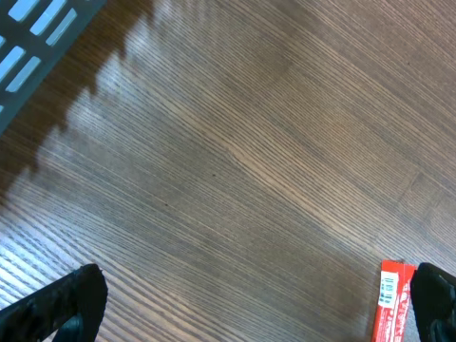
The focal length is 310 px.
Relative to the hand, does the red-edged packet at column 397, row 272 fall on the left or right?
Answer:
right
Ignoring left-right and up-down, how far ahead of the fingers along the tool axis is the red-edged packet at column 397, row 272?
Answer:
15.6 cm
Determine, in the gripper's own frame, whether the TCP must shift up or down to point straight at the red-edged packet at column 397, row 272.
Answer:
down
